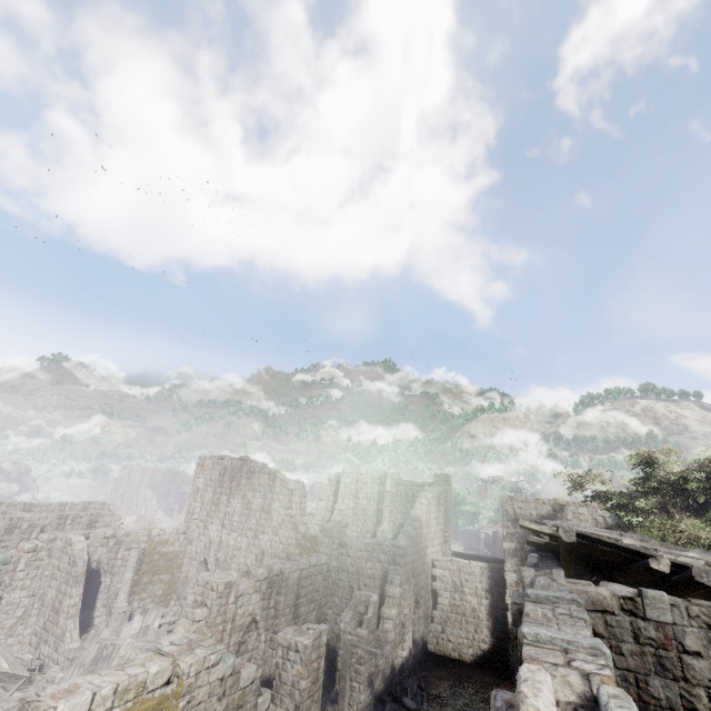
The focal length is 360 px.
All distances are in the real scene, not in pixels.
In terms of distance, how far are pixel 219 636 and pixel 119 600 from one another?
15037 mm

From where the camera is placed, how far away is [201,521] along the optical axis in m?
30.5

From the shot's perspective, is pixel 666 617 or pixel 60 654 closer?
pixel 666 617

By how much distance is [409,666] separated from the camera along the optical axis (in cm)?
2016

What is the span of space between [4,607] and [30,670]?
4.15m

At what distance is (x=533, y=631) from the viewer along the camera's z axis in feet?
12.7

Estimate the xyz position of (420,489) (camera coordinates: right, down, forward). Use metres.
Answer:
(5.81, 11.97, 31.80)

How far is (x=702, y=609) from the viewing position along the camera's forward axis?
6199mm

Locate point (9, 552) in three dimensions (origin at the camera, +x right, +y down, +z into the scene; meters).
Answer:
(-20.26, 11.54, 20.81)

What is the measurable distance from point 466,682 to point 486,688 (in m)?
1.12

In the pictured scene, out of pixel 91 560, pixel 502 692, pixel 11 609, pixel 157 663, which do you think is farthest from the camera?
pixel 91 560

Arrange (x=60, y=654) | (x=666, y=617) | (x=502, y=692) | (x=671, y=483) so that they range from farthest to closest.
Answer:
(x=60, y=654) > (x=671, y=483) > (x=666, y=617) > (x=502, y=692)

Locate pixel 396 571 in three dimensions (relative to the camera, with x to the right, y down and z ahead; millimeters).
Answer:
(2415, 12869, 21172)

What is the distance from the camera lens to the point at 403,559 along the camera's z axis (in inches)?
854

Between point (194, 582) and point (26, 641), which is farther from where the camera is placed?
point (194, 582)

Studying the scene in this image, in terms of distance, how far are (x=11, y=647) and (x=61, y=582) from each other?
3.85 m

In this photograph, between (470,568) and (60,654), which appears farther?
(470,568)

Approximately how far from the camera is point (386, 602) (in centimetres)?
2048

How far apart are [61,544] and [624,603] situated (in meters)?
29.0

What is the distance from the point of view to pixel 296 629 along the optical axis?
1373cm

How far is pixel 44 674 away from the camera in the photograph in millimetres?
18172

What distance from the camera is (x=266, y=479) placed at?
28.7m

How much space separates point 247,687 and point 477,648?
19.0 metres
